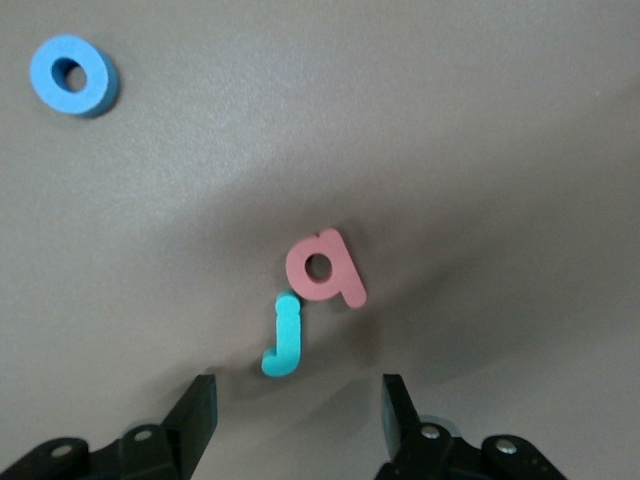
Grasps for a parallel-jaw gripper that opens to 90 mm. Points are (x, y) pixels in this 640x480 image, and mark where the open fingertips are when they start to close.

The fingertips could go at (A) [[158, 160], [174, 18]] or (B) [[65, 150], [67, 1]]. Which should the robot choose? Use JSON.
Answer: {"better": "B", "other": "misses"}

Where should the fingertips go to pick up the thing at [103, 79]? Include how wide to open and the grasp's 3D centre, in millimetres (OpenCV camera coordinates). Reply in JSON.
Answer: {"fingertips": [[54, 141], [106, 17]], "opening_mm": 47, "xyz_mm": [-86, -58, 135]}

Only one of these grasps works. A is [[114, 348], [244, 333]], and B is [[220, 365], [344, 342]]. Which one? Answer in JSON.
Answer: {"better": "B", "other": "misses"}

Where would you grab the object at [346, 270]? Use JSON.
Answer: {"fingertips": [[267, 388], [328, 204]]}

